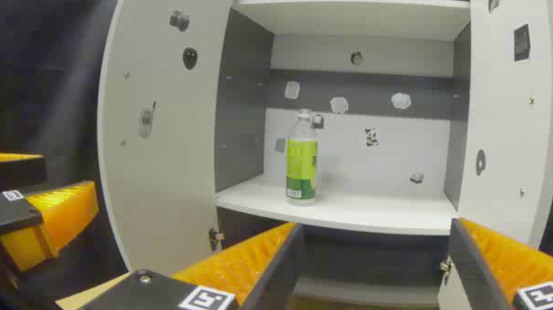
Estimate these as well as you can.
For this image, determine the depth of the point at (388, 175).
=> Approximately 29.8 in
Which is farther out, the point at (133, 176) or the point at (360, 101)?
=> The point at (360, 101)
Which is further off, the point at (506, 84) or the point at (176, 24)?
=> The point at (176, 24)
